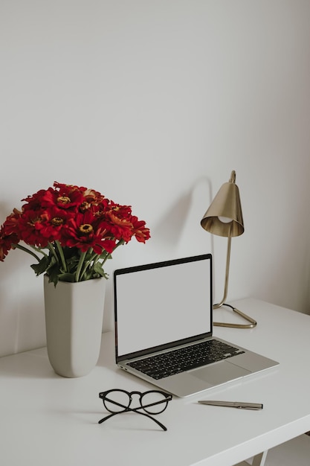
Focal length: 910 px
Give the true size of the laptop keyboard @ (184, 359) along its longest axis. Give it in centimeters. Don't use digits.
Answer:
Twenty-five centimetres.
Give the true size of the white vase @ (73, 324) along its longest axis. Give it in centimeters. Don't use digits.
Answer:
Nineteen centimetres.
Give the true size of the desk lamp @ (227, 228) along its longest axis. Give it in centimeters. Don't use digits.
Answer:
Thirty-eight centimetres.
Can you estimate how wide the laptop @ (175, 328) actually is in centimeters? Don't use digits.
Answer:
Thirty-three centimetres.
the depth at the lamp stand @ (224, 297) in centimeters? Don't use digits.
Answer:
Two hundred thirty-five centimetres.
